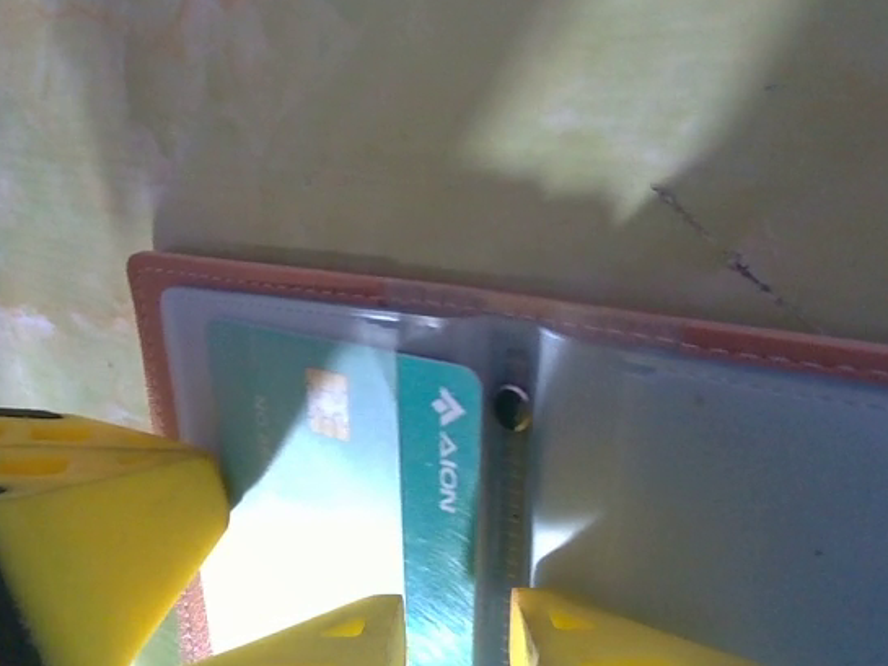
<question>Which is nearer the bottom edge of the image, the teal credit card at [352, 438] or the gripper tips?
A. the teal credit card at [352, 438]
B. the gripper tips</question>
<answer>B.</answer>
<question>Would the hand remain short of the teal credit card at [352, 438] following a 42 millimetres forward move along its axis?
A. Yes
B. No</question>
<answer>B.</answer>
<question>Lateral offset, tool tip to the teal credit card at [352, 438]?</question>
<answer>0.016 metres left</answer>
